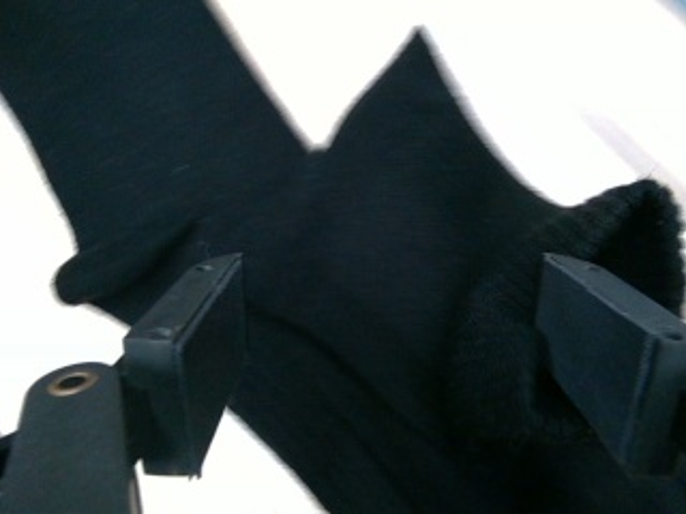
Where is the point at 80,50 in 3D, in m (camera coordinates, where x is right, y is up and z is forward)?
(-0.091, 0.072, 0.161)

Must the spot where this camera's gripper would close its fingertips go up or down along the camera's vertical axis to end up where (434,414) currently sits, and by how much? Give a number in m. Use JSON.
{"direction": "down", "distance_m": 0.035}

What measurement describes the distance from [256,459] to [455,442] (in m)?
0.061

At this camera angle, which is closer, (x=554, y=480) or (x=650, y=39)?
(x=554, y=480)

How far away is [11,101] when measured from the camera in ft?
0.536

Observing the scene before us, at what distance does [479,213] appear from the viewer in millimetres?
128

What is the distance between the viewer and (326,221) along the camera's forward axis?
5.39 inches

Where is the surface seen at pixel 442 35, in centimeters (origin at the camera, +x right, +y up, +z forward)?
(3.2, 7.0, 14.6)

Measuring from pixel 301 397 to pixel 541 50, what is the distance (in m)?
0.126

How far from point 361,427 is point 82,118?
5.36 inches

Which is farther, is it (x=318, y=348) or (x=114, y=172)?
(x=114, y=172)

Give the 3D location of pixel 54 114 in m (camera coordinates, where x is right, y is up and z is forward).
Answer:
(-0.099, 0.049, 0.161)

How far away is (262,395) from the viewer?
0.131 meters

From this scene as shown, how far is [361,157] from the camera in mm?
138

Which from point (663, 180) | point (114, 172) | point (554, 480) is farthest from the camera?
point (114, 172)

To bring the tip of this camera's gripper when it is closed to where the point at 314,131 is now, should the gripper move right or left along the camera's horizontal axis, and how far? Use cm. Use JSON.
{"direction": "left", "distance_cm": 2.0}

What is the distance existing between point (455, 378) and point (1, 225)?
0.515 ft

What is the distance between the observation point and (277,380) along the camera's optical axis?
132 mm

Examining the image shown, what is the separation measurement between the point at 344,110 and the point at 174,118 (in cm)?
5.6

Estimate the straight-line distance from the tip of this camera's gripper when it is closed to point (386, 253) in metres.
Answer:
0.019

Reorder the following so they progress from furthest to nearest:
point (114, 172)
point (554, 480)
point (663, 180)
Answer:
1. point (114, 172)
2. point (663, 180)
3. point (554, 480)

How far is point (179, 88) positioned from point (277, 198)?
5.1 cm

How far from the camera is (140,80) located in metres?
0.157

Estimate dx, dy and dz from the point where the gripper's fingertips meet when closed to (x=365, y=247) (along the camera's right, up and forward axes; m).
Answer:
(-0.004, 0.009, 0.019)

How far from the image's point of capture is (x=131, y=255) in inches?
5.62

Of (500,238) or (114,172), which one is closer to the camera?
(500,238)

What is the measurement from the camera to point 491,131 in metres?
0.141
